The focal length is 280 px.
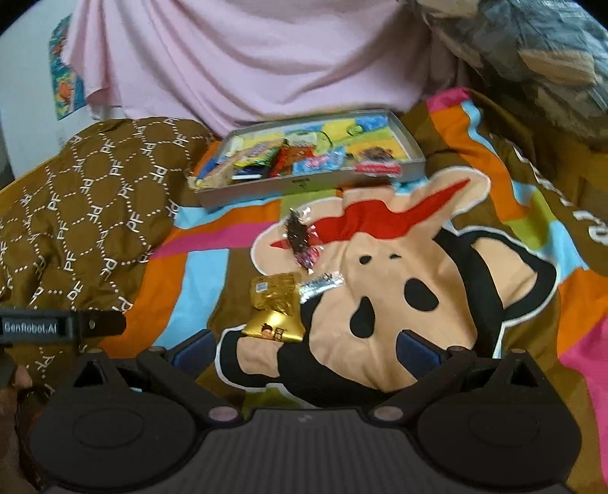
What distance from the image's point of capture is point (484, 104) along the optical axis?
337 mm

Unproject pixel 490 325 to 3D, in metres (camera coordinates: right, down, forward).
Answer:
(0.137, 0.046, 0.173)

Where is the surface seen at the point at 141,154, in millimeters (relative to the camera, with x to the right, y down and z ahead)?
(-309, -206, 436)

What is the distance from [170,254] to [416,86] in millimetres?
594

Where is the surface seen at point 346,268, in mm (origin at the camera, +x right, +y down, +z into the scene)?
(46, 5, 317)

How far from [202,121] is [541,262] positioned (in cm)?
65.9

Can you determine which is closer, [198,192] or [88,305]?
[88,305]

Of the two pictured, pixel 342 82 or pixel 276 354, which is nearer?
pixel 276 354

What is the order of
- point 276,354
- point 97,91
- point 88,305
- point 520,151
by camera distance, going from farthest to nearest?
point 97,91
point 520,151
point 88,305
point 276,354

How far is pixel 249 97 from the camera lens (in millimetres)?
528

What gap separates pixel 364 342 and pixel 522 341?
5.66 inches

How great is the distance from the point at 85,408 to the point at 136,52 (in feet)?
2.513

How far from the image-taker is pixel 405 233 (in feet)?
1.099

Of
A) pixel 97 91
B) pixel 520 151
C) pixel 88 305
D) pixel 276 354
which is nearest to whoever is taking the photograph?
pixel 276 354

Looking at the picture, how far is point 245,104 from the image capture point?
0.532 metres

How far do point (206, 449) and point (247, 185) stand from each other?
1.281 ft

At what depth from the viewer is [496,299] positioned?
7.31 inches

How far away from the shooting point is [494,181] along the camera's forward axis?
0.945 ft

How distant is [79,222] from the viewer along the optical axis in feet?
1.219

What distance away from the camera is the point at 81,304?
0.298m

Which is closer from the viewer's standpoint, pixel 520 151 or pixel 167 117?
pixel 520 151

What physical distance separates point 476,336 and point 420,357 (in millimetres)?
118

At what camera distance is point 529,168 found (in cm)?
28.9
